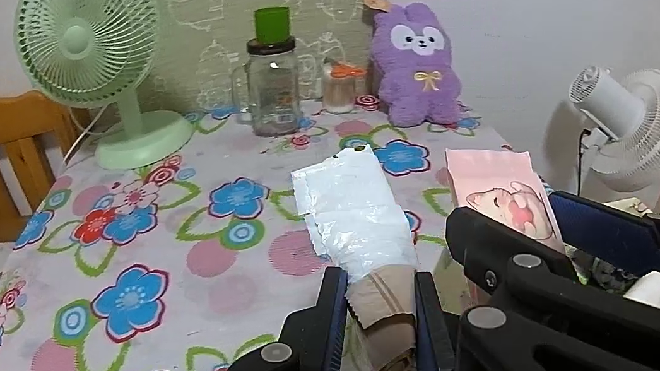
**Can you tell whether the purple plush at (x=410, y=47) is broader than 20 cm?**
No.

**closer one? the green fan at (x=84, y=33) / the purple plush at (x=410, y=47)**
The green fan.

